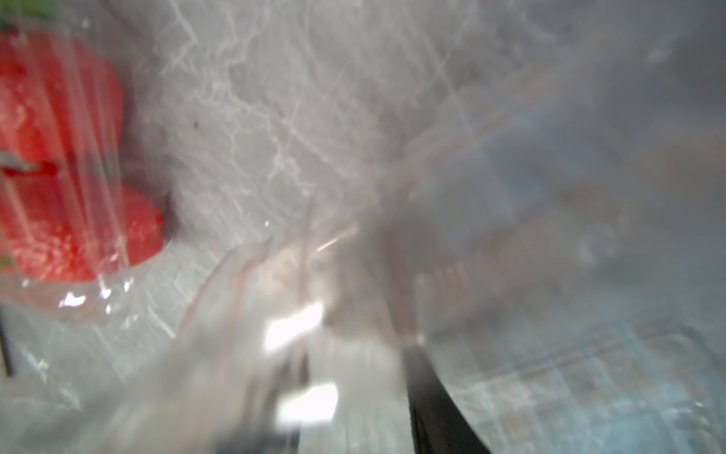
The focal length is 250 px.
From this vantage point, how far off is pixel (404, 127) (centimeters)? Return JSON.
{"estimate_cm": 8.4}
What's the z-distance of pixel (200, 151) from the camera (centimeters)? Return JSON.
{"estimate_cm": 10.0}
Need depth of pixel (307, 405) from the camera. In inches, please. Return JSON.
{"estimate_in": 4.8}
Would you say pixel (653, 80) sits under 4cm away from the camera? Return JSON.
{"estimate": false}
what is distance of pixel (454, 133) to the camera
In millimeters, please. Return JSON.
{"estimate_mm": 81}
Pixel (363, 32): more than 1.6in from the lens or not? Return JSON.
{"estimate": true}
